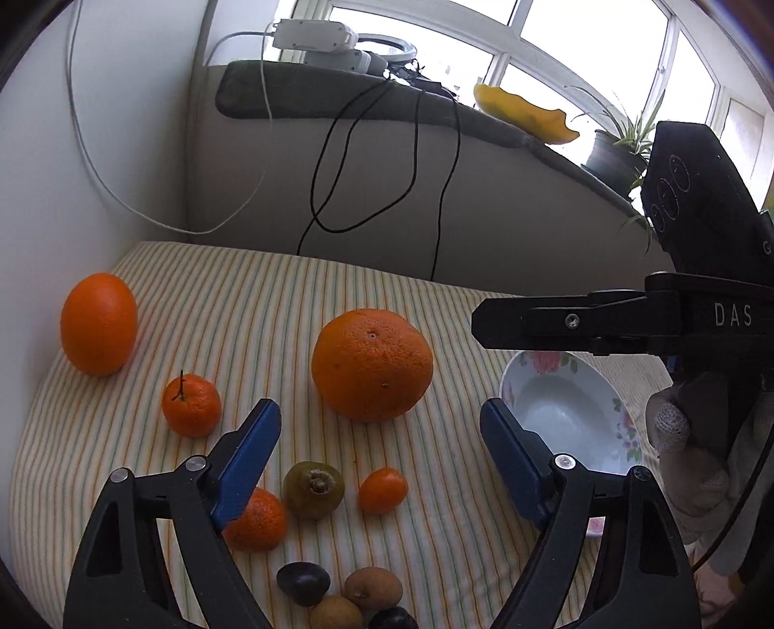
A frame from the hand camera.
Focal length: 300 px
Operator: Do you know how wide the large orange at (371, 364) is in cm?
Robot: Just about 7.2cm.
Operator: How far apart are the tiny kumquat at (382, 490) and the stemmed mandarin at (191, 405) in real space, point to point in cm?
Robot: Best guess: 11.3cm.
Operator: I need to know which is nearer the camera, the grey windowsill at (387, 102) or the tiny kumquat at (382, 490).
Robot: I'd say the tiny kumquat.
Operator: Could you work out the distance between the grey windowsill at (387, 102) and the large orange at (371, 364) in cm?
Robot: They're about 32.2cm apart.
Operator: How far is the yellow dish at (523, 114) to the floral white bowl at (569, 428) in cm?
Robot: Straight line: 42.3cm.
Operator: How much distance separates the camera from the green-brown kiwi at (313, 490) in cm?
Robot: Approximately 12.5cm.
